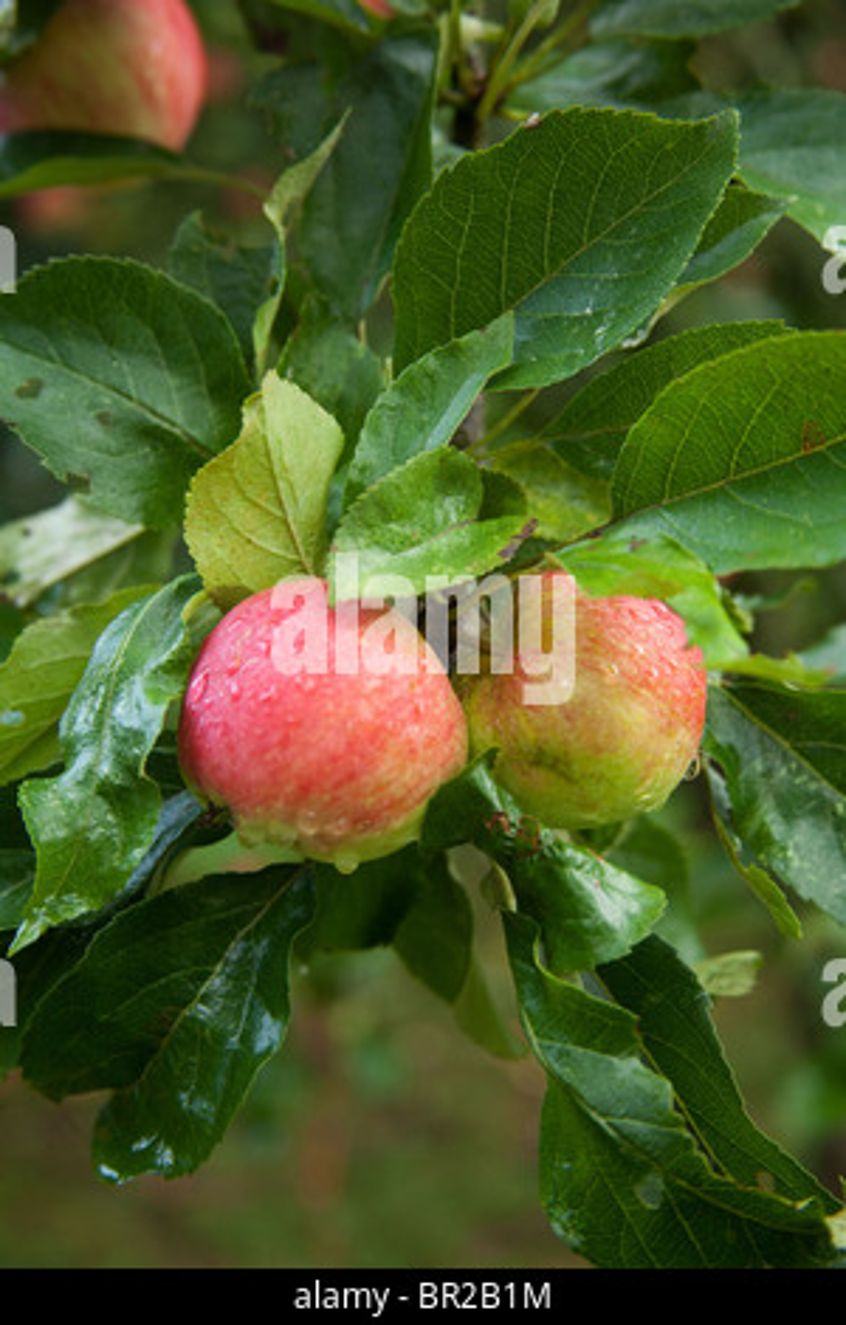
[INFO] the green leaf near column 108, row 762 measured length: 4 inches
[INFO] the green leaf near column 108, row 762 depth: 19 inches
